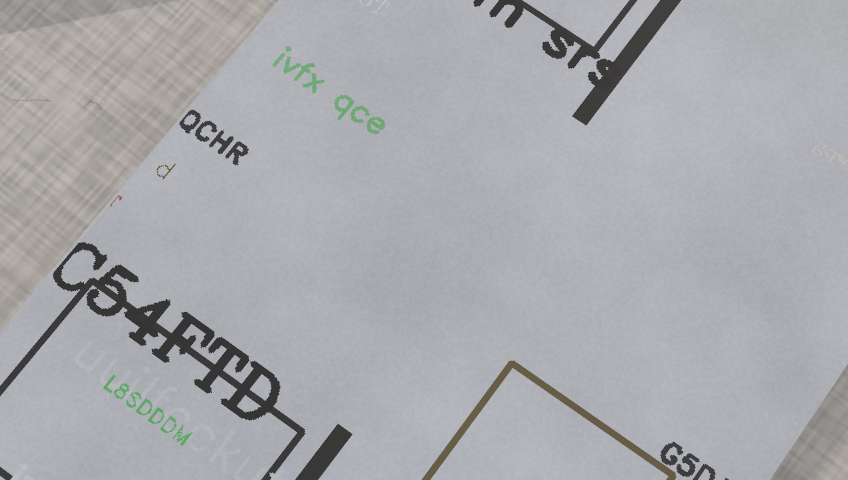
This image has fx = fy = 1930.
The distance from the camera to pixel (173, 410) is 39 centimetres.
The distance from the camera to pixel (136, 330) is 40 centimetres.
The distance from the camera to pixel (82, 321) is 40 centimetres.
The distance from the camera to pixel (723, 276) is 40 centimetres.
